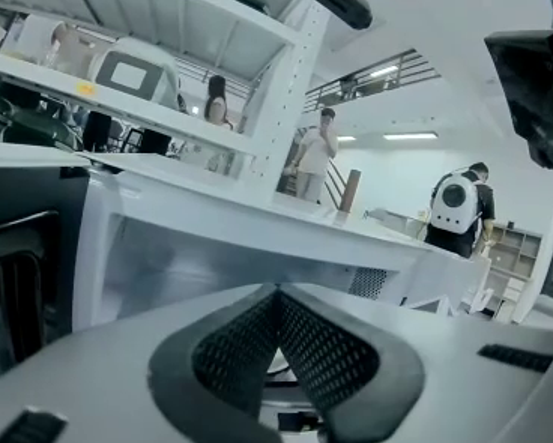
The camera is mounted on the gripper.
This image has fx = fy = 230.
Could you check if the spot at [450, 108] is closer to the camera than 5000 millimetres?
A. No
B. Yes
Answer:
B. Yes
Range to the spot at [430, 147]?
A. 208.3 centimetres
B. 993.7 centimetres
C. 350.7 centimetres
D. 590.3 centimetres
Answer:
C. 350.7 centimetres
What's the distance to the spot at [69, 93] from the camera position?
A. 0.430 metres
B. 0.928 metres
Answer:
A. 0.430 metres
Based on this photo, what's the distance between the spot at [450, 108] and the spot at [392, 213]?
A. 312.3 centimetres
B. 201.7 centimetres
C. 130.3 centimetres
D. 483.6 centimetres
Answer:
B. 201.7 centimetres
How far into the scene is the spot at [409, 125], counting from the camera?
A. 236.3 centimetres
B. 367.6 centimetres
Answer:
B. 367.6 centimetres
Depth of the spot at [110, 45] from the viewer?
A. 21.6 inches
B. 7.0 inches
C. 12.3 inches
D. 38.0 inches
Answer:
A. 21.6 inches
